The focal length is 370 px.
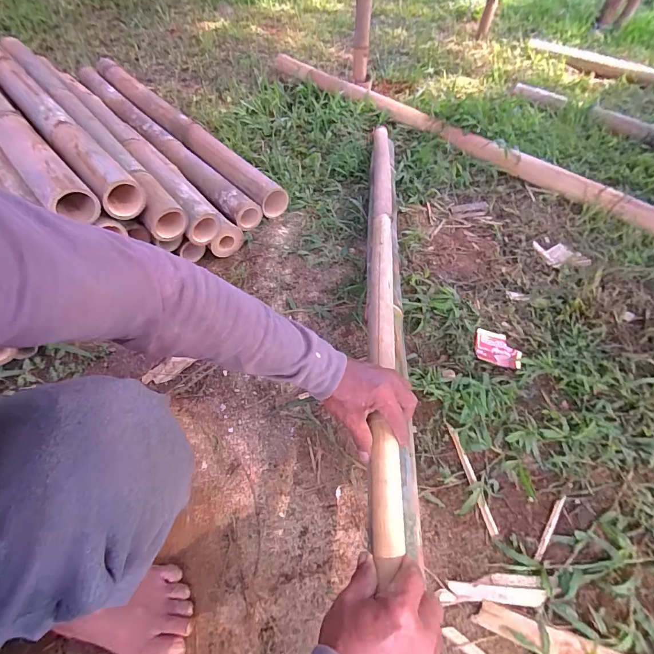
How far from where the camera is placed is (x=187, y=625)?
1.650ft

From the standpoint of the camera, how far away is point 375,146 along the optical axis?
1.03m

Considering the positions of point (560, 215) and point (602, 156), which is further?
point (602, 156)

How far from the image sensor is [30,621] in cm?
29.7

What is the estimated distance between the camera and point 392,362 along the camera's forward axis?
545mm

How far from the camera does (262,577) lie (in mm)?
546

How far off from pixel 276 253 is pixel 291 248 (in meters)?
0.04

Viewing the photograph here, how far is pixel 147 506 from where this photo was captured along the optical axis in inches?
10.89

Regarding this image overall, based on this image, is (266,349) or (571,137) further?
(571,137)

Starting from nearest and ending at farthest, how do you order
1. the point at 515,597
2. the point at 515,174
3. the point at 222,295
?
1. the point at 222,295
2. the point at 515,597
3. the point at 515,174

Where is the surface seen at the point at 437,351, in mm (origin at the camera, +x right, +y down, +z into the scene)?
(219, 48, 762)

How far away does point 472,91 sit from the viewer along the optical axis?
5.213 ft

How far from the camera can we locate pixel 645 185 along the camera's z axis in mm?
1166

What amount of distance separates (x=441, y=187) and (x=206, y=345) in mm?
923

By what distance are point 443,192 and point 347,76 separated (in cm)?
96.3

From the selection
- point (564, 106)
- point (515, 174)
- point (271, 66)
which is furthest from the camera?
point (271, 66)

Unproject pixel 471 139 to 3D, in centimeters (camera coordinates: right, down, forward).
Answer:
(44.1, -58.1, 114.8)

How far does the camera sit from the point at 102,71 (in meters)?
1.49

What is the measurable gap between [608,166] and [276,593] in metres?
1.47

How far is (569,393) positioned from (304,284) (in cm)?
56.1

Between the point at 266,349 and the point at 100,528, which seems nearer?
the point at 100,528

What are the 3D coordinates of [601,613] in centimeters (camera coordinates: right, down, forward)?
(37.0, 38.7, 54.5)

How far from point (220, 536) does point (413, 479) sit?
1.009 ft
